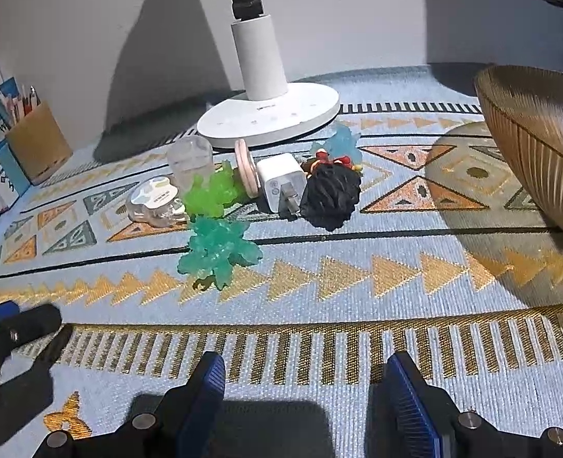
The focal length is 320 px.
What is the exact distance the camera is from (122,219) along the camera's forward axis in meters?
0.257

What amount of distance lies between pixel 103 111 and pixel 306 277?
48.1 cm

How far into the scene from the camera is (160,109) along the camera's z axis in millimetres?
450

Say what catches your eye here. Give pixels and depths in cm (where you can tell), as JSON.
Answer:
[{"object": "green crystal toy", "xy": [217, 191], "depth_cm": 22.3}, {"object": "white charger plug", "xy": [282, 183], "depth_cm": 19.9}, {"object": "brown pen holder", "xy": [39, 142]}, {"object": "clear round case", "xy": [155, 207]}, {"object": "ribbed amber bowl", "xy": [558, 178], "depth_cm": 10.1}, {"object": "teal crystal toy", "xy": [217, 250], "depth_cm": 17.9}]

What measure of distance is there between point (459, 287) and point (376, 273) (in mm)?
44

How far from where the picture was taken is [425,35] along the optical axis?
1.090ft

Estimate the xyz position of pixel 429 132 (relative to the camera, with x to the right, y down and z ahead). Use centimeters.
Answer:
(13.5, -9.4, 26.5)

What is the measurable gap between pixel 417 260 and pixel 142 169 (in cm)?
29.6

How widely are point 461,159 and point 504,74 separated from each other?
0.093 meters

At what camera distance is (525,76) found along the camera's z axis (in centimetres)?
20.2

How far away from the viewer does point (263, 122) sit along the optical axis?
297mm

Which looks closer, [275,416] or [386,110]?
[275,416]

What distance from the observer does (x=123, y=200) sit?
0.284 metres

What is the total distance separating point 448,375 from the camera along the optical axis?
0.358ft

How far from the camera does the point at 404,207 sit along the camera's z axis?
193 mm

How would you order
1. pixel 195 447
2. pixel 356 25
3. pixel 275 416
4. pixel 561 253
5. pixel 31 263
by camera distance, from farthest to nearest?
pixel 356 25 > pixel 31 263 > pixel 561 253 > pixel 275 416 > pixel 195 447

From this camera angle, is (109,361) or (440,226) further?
(440,226)

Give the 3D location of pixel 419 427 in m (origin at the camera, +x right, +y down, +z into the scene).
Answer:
(0.038, 0.054, 0.069)
